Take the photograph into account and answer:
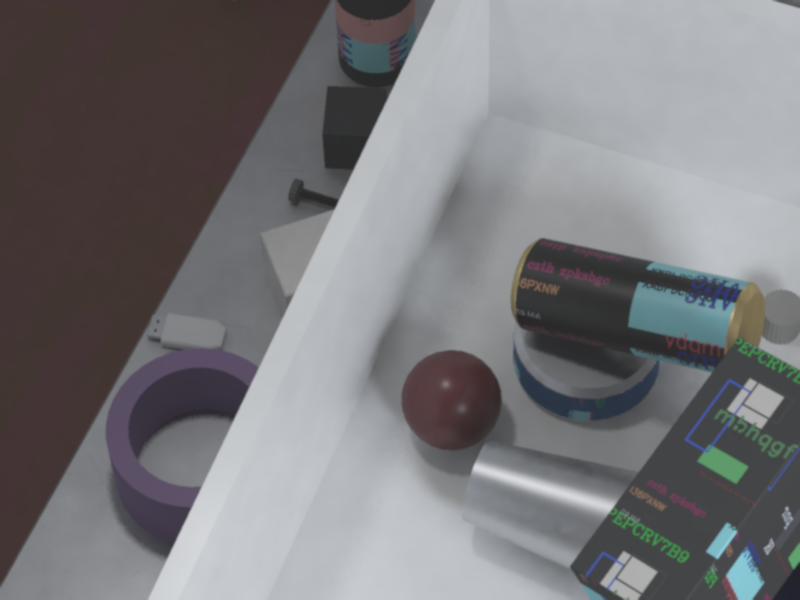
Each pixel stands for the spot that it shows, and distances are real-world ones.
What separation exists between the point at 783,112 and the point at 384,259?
9.73 inches

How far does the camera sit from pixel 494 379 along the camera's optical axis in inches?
61.01

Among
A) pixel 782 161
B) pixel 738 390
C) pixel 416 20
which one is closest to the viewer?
pixel 738 390

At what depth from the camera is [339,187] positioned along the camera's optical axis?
5.496 ft

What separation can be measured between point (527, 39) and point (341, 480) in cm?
28.2

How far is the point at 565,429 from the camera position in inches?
62.22

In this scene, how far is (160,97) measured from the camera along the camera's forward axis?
8.086ft

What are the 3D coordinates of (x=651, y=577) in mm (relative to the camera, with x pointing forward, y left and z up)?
(1343, -122, -135)

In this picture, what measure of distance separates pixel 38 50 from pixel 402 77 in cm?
104.6

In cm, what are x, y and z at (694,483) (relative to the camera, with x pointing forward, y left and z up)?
(136.0, -14.5, -9.0)

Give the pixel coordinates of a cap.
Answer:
[781, 317]

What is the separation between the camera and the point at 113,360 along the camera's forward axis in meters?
2.32

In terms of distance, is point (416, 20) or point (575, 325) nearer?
point (575, 325)

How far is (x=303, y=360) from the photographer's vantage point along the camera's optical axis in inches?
56.65

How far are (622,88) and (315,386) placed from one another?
284mm

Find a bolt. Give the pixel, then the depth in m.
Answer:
(308,194), 1.662 m

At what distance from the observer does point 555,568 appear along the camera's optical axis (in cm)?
153.4

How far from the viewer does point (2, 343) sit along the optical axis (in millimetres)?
2333

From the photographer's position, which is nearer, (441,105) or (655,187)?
(441,105)
